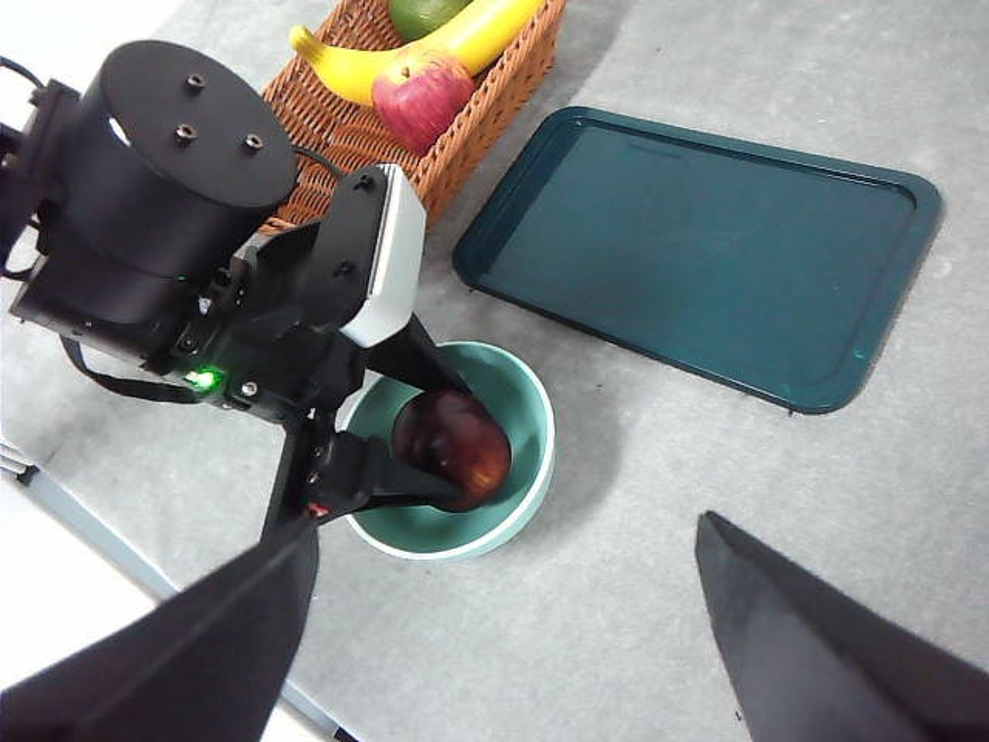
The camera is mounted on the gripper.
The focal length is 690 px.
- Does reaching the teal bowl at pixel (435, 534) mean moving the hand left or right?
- Left
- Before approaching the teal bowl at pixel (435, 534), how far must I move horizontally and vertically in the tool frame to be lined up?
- 3.7 centimetres left, 13.4 centimetres down
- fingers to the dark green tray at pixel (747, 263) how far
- 33.6 centimetres
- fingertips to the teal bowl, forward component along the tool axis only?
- 19.5 centimetres
